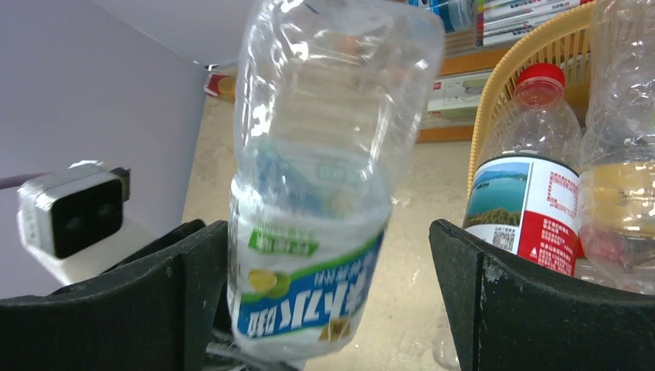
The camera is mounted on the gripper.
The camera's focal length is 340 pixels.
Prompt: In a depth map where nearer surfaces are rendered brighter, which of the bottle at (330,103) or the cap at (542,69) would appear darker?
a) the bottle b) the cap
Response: b) the cap

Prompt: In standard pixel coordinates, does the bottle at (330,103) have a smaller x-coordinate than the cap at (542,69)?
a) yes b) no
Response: a) yes

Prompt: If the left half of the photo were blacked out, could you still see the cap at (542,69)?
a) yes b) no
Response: a) yes

